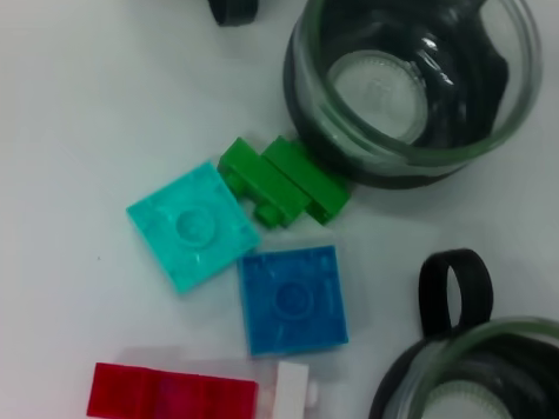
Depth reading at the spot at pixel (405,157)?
Looks like 20.8 cm.
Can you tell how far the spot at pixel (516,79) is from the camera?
Depth: 23.2 cm.
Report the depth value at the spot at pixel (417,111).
About 25.8 cm.
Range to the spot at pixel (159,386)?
That's 21.2 cm.
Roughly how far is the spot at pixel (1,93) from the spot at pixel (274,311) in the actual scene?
Approximately 11.4 cm.
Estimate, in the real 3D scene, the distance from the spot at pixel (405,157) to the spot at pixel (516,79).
Somewhere around 5.4 cm.
